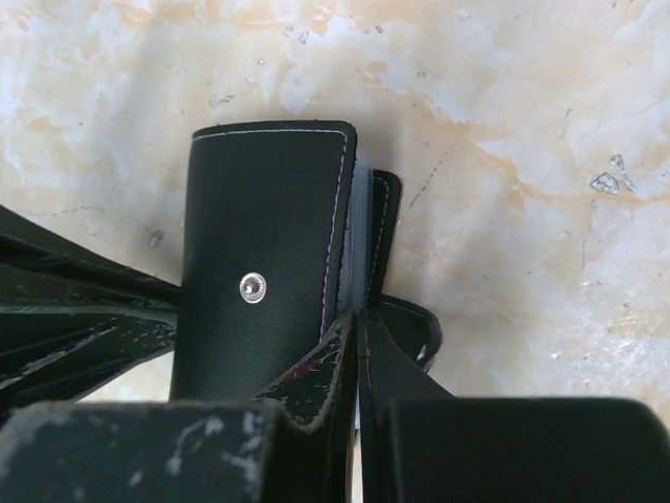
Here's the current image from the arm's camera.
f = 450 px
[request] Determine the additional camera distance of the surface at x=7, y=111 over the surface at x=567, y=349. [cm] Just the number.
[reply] 8.9
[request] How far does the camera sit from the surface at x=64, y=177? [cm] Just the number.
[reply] 21.6
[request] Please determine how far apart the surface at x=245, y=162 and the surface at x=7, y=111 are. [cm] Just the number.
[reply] 15.6
